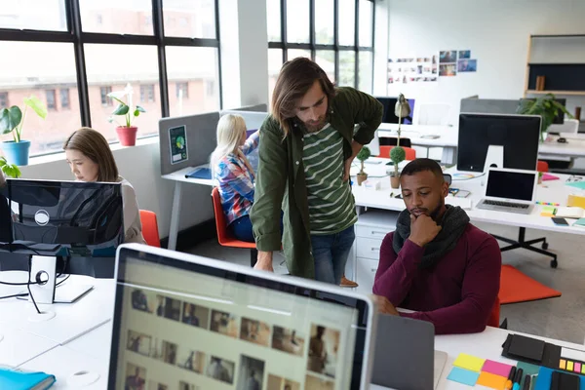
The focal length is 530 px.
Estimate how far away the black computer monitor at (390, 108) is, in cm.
523.8
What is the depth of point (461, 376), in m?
1.225
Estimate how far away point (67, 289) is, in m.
1.671
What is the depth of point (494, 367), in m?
1.255
